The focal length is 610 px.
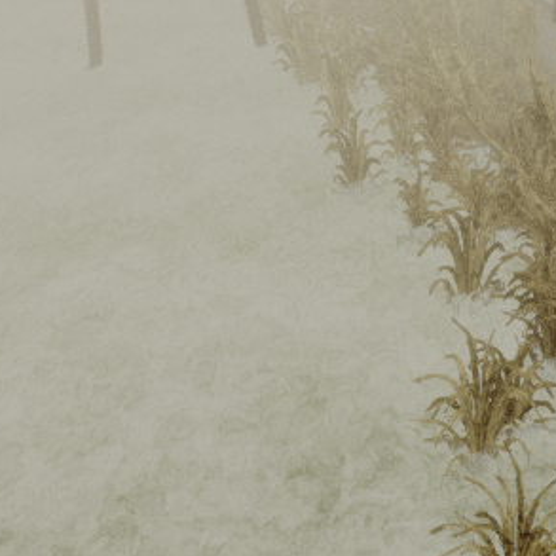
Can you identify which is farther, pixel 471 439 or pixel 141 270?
pixel 141 270

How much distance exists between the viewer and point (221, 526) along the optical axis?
5.46 metres

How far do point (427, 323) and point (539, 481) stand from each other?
99.4 inches

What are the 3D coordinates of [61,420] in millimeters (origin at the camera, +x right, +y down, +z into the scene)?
(-2303, 1610, 7077)

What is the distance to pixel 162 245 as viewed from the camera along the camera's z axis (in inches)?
385

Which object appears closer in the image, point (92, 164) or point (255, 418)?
point (255, 418)

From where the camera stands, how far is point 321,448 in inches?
234

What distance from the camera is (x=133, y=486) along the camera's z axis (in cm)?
608

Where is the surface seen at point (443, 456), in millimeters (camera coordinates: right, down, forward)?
(1586, 1727, 5516)

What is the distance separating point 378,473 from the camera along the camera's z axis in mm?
5530

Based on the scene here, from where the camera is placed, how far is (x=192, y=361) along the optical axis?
7.44 m

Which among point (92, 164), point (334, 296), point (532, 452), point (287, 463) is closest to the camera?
point (532, 452)

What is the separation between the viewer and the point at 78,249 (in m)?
10.1

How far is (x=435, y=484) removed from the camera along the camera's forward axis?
5277 mm

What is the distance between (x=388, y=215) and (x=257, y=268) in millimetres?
2184

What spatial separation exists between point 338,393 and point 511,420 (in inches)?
91.6

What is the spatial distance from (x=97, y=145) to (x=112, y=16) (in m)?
9.96

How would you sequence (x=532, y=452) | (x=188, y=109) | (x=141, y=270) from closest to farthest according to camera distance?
(x=532, y=452), (x=141, y=270), (x=188, y=109)

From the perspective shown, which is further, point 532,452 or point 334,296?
point 334,296

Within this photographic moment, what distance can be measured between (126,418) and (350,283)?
10.5ft

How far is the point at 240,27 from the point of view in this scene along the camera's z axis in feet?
60.0

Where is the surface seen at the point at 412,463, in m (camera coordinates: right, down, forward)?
(1.29, 1.79, 5.53)

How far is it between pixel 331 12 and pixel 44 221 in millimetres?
7377
